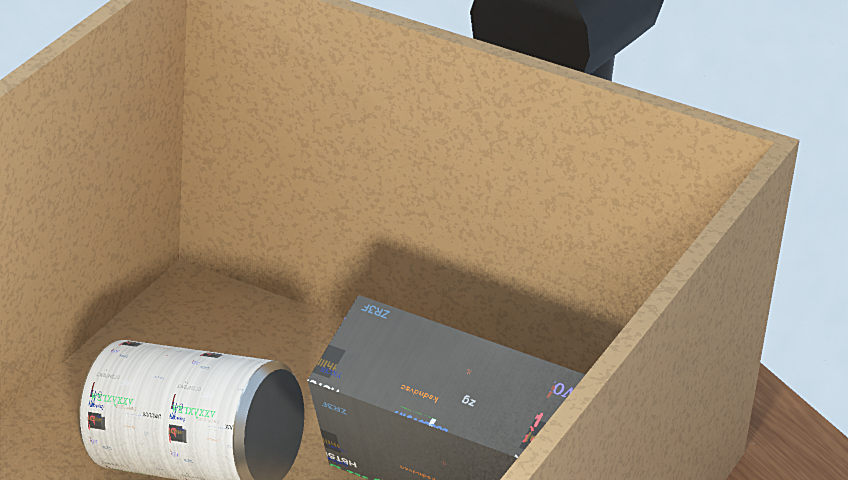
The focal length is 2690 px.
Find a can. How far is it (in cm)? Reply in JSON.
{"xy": [190, 413], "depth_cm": 147.7}
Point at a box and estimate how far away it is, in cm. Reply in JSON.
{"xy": [428, 398], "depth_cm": 148.1}
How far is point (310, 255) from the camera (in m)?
1.684
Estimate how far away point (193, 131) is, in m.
1.680
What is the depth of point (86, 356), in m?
1.640
